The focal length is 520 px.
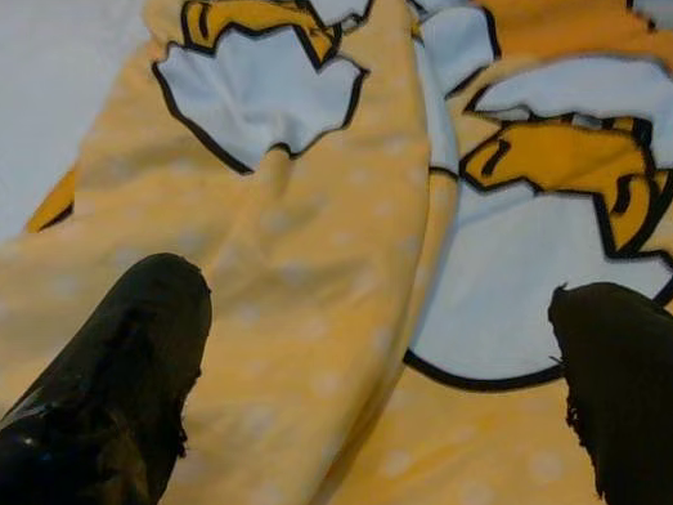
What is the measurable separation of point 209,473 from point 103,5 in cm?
51.6

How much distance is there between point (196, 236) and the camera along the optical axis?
230 millimetres

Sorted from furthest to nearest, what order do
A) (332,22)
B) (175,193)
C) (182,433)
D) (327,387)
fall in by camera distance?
(332,22) > (175,193) > (327,387) > (182,433)

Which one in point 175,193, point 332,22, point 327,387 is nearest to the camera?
point 327,387

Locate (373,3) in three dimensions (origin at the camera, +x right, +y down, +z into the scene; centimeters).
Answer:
(2.4, -16.1, 33.6)

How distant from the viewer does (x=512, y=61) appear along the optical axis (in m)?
0.331

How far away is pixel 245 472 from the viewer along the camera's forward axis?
177mm

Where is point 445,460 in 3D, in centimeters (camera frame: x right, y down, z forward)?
(3.8, 7.2, 18.0)

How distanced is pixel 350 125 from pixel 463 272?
0.098m

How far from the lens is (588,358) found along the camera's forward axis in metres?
0.088

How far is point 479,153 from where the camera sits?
27.2cm

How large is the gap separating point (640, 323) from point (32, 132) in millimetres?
417

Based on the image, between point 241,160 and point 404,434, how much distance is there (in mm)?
152

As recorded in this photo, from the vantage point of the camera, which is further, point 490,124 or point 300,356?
point 490,124

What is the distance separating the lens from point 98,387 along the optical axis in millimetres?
63

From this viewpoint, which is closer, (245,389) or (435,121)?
(245,389)

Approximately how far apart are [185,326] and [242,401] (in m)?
0.108

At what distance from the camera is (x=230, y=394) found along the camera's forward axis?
0.625 feet

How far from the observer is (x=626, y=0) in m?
0.371

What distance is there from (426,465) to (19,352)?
162 mm

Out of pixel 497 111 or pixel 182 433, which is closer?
pixel 182 433

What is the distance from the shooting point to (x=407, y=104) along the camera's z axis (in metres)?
0.274

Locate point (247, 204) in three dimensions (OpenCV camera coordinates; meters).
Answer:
(-0.040, -0.022, 0.238)
